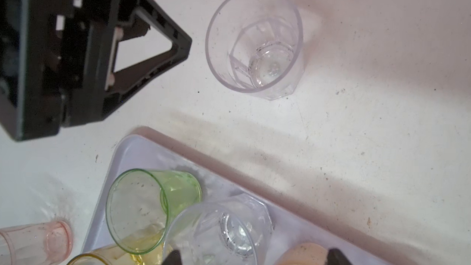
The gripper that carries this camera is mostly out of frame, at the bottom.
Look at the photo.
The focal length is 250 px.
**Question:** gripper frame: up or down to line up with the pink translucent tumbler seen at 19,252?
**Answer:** down

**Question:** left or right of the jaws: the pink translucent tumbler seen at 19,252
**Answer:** left

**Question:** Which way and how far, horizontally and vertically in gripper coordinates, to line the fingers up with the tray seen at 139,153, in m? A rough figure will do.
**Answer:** 0.16 meters left, 0.10 meters down

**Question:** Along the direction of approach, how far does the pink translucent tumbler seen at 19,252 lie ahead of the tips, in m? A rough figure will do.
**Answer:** 0.15 meters

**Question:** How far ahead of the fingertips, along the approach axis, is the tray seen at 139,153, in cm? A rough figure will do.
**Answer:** 22 centimeters

